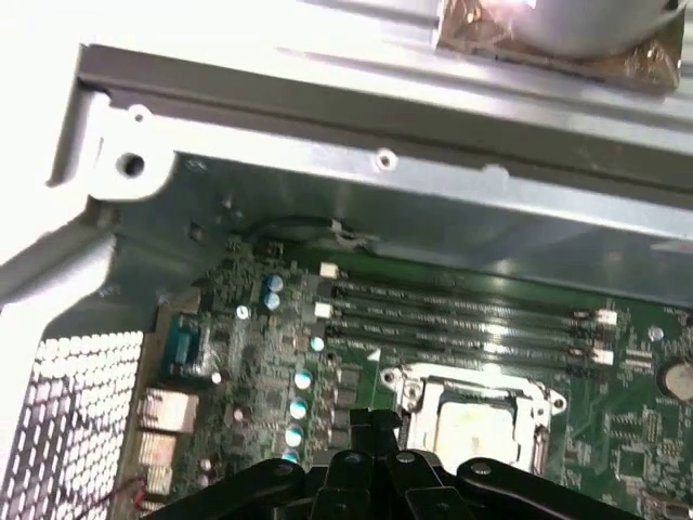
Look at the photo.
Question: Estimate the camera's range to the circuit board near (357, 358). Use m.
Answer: 0.229 m.

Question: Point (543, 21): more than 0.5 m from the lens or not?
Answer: No.

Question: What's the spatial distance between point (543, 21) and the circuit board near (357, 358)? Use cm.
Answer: 22.6 cm.

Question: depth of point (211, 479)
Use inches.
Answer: 8.4 in.

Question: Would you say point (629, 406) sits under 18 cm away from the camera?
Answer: No.

